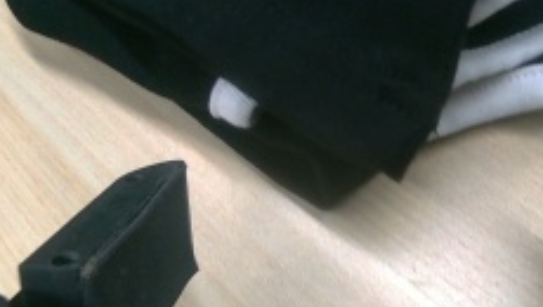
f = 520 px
> quick q: the spot at pixel <435, 164> under 50 millimeters from the cam?
nope
> I'd like to know which is nearer the camera: the spot at pixel <442, 149> or the spot at pixel <357, 81>.
the spot at pixel <357, 81>
> Now find how far the spot at pixel <442, 149> is from the spot at pixel <239, 86>.
approximately 53 millimeters
> In this picture, how far from the camera is the spot at pixel <317, 5>?
approximately 111 millimeters
> Estimate the real-world distance between the spot at pixel <435, 164> and the spot at pixel <175, 201>.
approximately 67 millimeters
> Quick check: how far is the spot at pixel <357, 81> from the spot at pixel <317, 5>?
approximately 20 millimeters
> Tell me by how much the spot at pixel <253, 173> is farther from the camera than the spot at pixel <175, 201>.
approximately 44 millimeters
